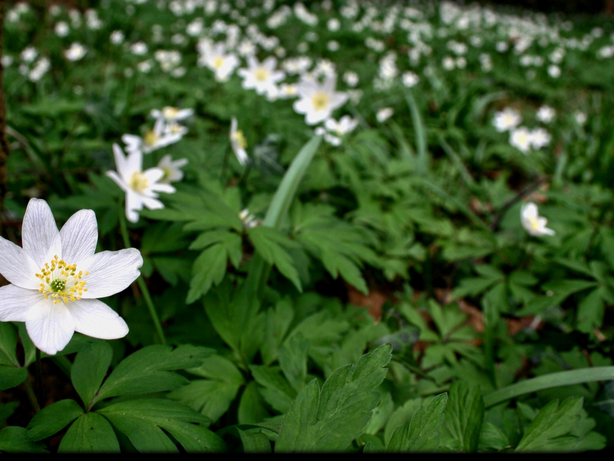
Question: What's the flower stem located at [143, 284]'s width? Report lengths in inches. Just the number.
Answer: 0.1

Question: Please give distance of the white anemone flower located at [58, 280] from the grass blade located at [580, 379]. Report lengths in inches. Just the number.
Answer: 6.5

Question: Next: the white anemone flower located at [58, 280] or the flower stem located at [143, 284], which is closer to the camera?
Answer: white anemone flower

